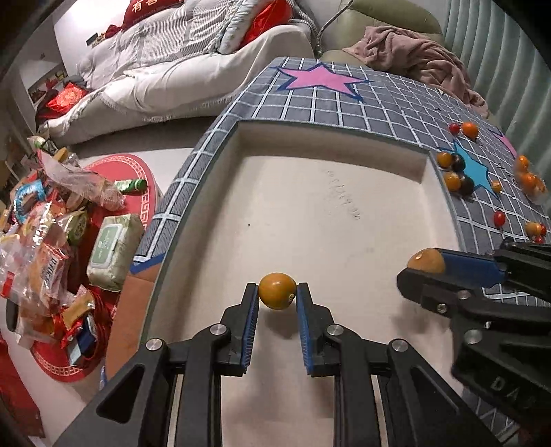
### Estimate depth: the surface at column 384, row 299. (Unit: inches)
5 inches

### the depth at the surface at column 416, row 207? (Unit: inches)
7 inches

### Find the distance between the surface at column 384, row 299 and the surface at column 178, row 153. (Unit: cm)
125 centimeters

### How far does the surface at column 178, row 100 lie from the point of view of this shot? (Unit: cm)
87 centimeters

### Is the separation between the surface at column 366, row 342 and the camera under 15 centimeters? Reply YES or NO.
YES

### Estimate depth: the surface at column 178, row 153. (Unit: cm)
106 centimeters

